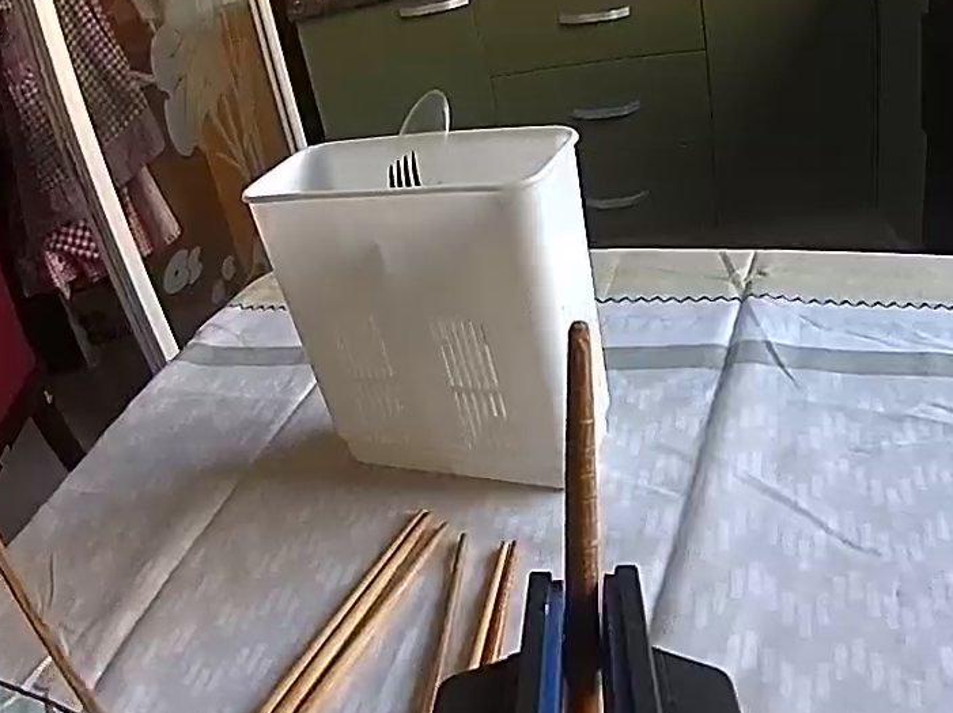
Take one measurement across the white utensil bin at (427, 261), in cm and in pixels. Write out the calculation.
True size: about 16.3 cm
Opposite edges: (411, 134), (437, 470)
Size in the image = sqrt((437 - 411)^2 + (470 - 134)^2) = 337 px
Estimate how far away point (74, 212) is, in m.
1.160
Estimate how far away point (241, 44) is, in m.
1.438
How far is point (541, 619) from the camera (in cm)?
11.1
